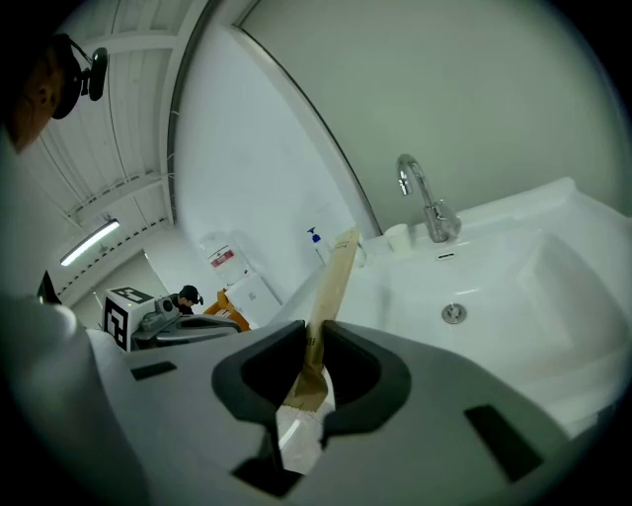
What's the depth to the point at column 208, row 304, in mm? 2765mm
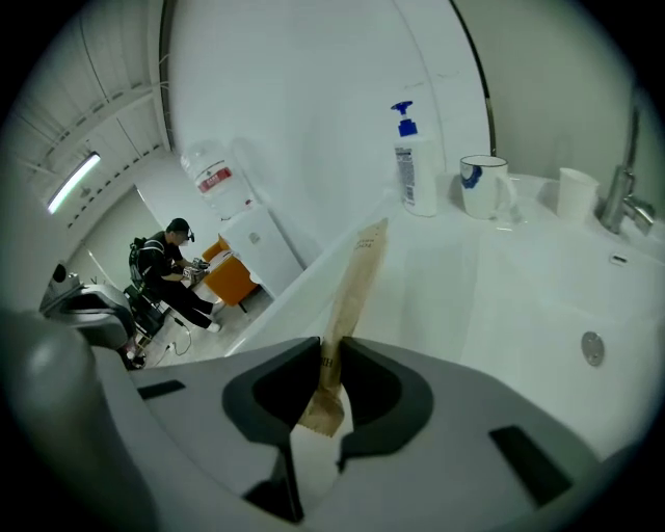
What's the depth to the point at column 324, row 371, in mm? 96mm
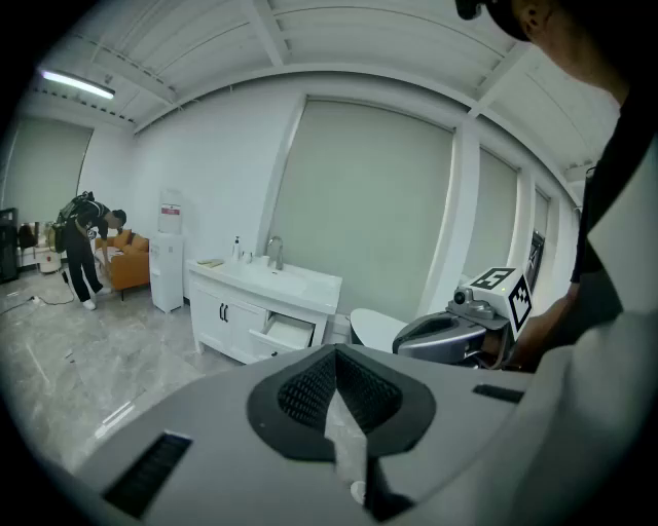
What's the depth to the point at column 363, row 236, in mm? 1325mm
